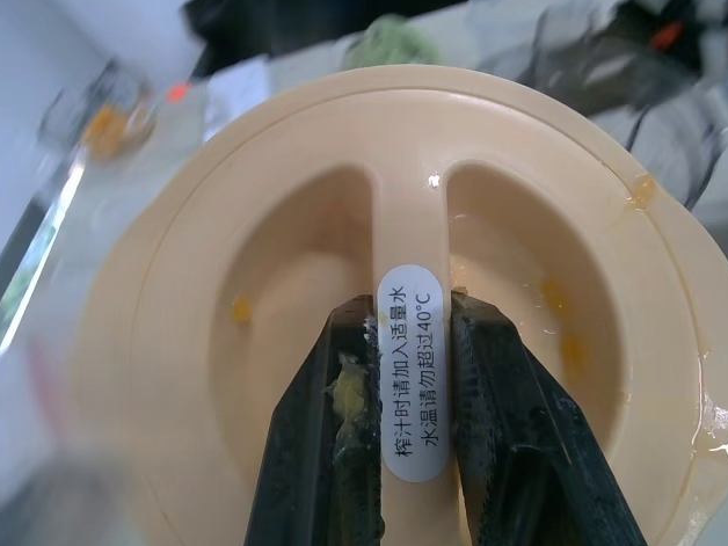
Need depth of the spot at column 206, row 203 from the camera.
4 inches
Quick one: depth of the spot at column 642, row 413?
4 inches
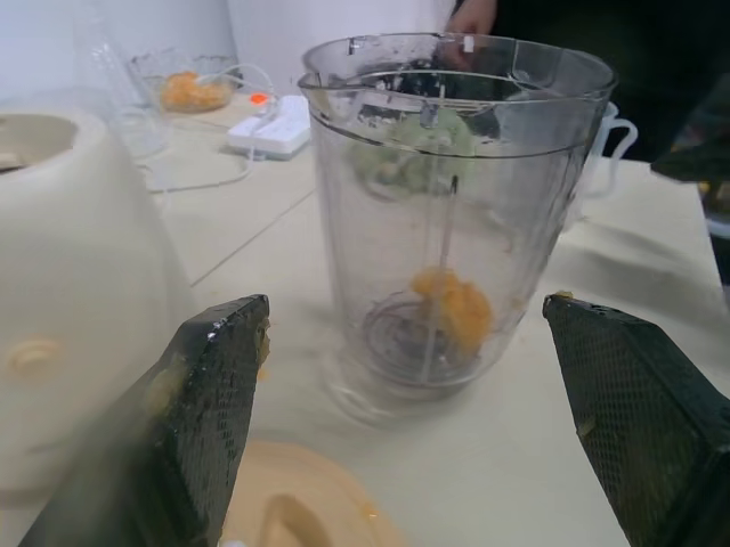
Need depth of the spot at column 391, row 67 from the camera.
9 inches
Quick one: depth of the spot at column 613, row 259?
15 inches
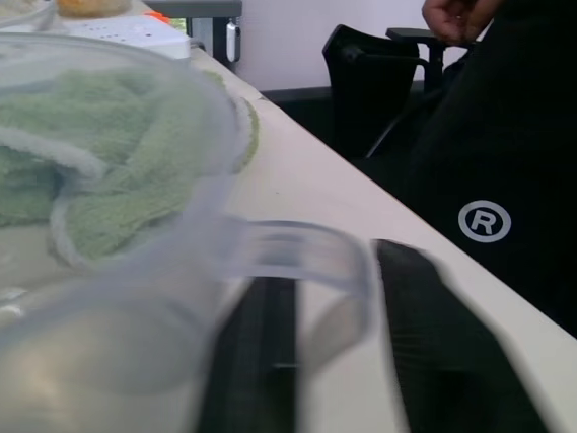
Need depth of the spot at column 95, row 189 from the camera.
7 inches
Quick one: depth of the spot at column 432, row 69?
36 inches
